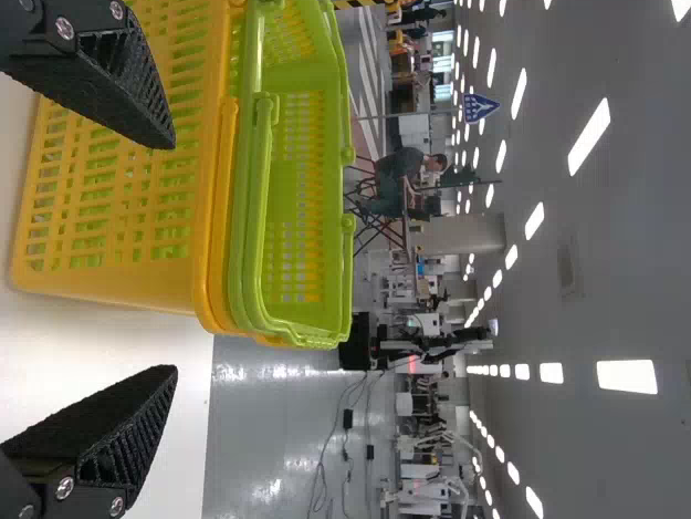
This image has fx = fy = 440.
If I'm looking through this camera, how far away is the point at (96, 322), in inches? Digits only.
14.8
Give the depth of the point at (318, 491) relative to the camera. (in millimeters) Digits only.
3552
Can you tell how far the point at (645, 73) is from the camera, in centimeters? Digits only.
341.0
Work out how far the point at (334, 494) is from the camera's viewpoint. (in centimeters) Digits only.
402.0
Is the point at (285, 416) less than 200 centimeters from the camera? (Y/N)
N
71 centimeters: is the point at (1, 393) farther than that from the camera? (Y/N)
N
